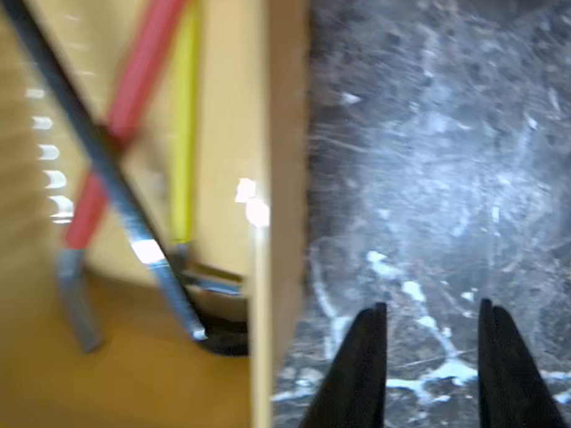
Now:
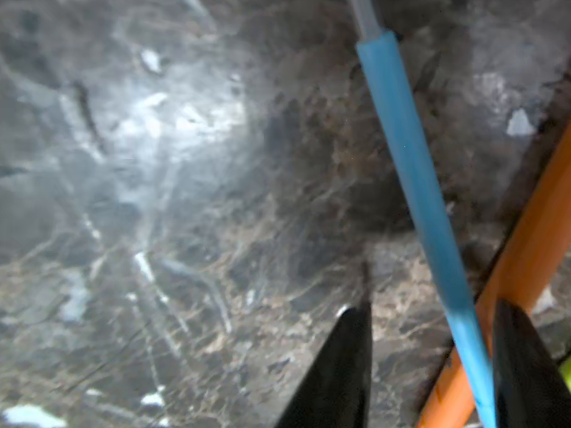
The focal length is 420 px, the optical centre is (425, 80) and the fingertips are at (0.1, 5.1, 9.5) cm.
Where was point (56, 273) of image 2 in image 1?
[460, 210]
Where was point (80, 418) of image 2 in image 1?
[432, 298]
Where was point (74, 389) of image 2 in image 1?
[437, 278]
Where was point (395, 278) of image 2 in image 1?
out of view
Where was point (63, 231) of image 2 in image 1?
[472, 190]
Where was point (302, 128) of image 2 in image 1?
out of view
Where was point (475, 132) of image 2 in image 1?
out of view
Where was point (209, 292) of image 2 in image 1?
[517, 234]
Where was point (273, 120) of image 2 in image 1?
out of view
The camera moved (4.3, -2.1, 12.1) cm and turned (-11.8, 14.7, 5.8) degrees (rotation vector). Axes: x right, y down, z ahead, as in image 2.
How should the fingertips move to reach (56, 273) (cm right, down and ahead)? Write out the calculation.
Match in image 1: (460, 210)
Lens distortion: small
With the camera's turn undone = (460, 210) rotated by (11.8, -14.7, -5.8) degrees = (360, 121)
Shift in x = 360 - 56 = 304 px
Pixels from centre = 360 - 425 = -65 px
Depth = (focal length × move right - pixels from centre × move ahead) / shift = (420 × 4.3 - (-65) × 12.1) / 304 = (1806 - (-786.5)) / 304 = 2592.5 / 304 = 8.5 cm
Right of the camera ≈ -7.6 cm
Down from the camera ≈ 3.7 cm
From the fingertips = (right, down, depth) - fingertips = (-7.6, 3.7, 8.5) - (0.1, 5.1, 9.5) = (-7.7, -1.4, -1.0) cm
Between the fingers? no
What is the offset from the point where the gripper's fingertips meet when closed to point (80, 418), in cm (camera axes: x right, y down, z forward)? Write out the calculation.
Match in image 1: (432, 298)
Lens distortion: small
With the camera's turn undone = (432, 298) rotated by (11.8, -14.7, -5.8) degrees = (343, 204)
Shift in x = 343 - 80 = 263 px
Pixels from centre = 343 - 425 = -82 px
Depth = (focal length × move right - pixels from centre × move ahead) / shift = (420 × 4.3 - (-82) × 12.1) / 263 = (1806 - (-992.2)) / 263 = 2798.2 / 263 = 10.6 cm
Right of the camera ≈ -8.8 cm
Down from the camera ≈ 8.0 cm
From the fingertips = (right, down, depth) - fingertips = (-8.8, 8.0, 10.6) - (0.1, 5.1, 9.5) = (-8.9, 2.9, 1.1) cm
Between the fingers? no
